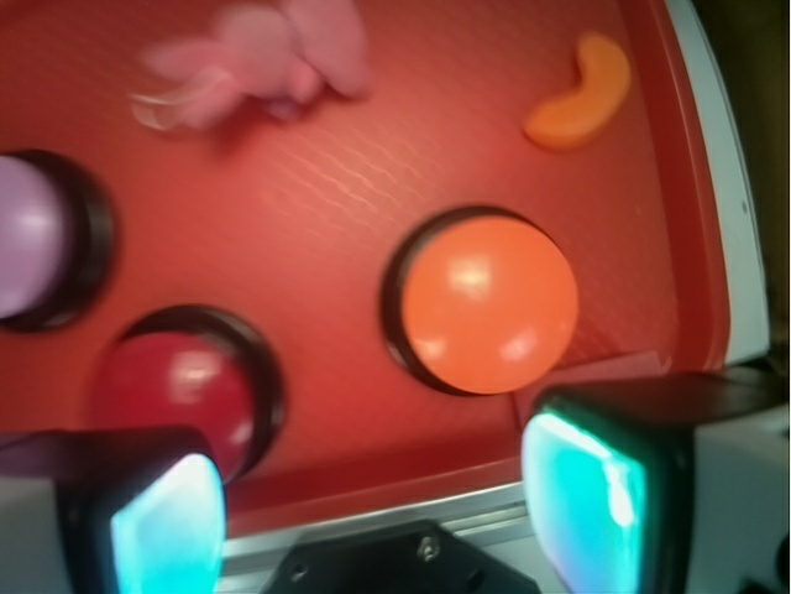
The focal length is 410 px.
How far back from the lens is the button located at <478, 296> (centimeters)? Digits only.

16.6

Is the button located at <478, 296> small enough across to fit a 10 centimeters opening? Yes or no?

Yes.

